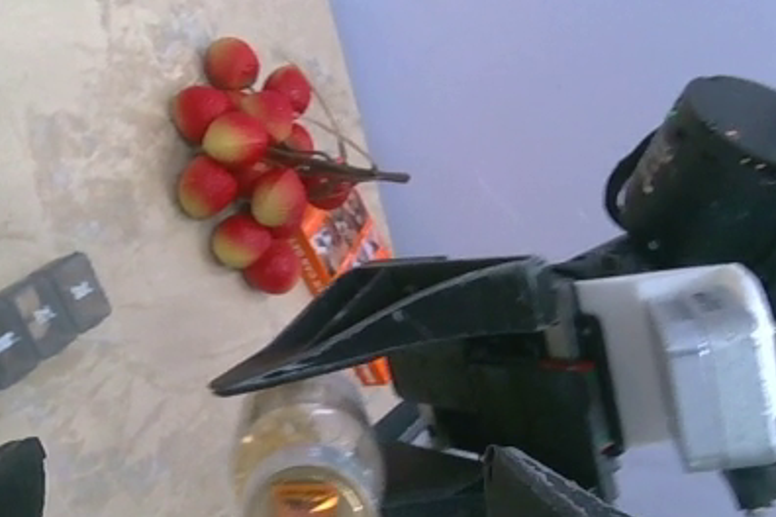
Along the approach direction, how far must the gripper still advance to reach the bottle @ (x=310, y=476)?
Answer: 3.0 centimetres
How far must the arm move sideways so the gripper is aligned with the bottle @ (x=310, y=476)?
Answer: 1.1 centimetres to the right
